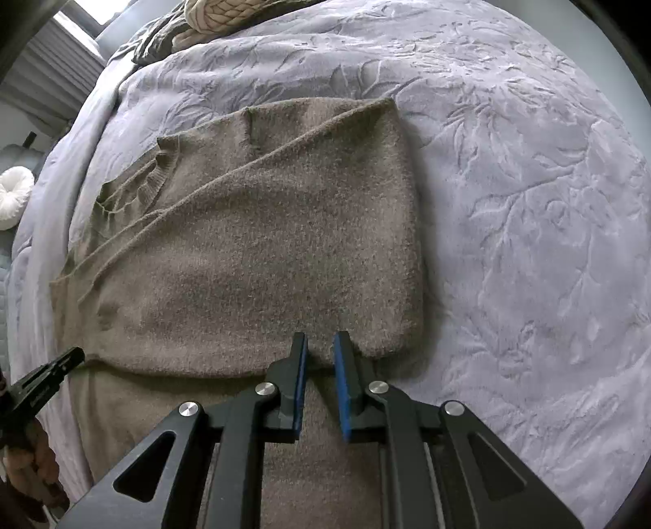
Q1. Does the lavender embossed bedspread at (529, 203) sit beyond the 20 cm mark from the camera? Return a boolean.
A1. False

Q2. I'd like the distance from the camera to point (300, 384). [cm]
A2. 8.3

Q3. Of point (174, 123) and point (409, 164), which one is farther from the camera?
A3. point (174, 123)

Q4. What's the range from the camera to point (436, 198) (cm)?
A4. 12.6

Q5. Ranking point (121, 174) and point (144, 209) by distance from the camera, which comes out farther?
A5. point (121, 174)

Q6. What distance separates point (300, 462) from the camera (cm)?
A6. 10.8

